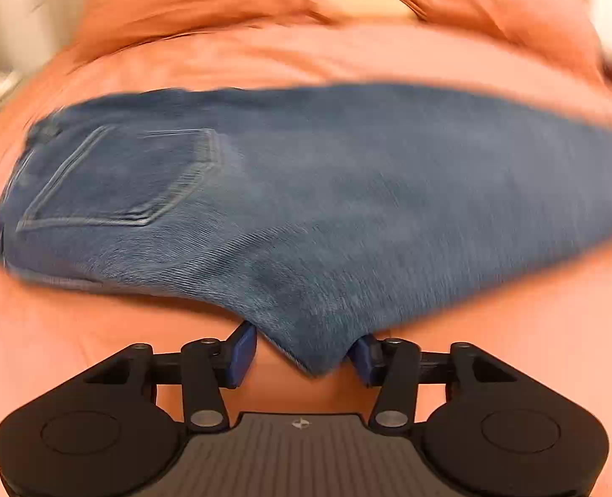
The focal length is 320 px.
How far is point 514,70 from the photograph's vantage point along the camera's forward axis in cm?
40.4

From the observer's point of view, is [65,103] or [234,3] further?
[234,3]

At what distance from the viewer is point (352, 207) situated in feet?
0.538

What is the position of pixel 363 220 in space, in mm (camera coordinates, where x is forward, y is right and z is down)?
(159, 30, -14)

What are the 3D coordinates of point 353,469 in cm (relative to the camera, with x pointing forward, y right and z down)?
(4.6, 0.9, 4.0)

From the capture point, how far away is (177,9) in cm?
46.6

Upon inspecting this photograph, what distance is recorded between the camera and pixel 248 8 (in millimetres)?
475

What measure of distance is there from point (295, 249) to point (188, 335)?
0.072 metres

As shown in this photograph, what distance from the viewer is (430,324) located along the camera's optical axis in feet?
0.501

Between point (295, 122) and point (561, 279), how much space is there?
0.752ft

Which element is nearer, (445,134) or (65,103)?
(445,134)

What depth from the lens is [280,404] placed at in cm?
13.2

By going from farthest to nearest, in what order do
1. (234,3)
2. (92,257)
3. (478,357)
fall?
(234,3), (92,257), (478,357)

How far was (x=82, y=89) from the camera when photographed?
1.367 feet

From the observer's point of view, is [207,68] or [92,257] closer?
[92,257]

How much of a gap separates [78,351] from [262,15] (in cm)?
62.7

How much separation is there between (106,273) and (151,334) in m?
0.042

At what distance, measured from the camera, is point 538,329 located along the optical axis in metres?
0.156

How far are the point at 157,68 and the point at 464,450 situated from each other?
57.2 cm

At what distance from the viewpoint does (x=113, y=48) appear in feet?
1.691

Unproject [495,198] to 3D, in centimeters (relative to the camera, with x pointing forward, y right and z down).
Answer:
(16.7, 11.9, -3.2)

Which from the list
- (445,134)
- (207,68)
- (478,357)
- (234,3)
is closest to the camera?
(478,357)

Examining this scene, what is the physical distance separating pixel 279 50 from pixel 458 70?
27.2 centimetres
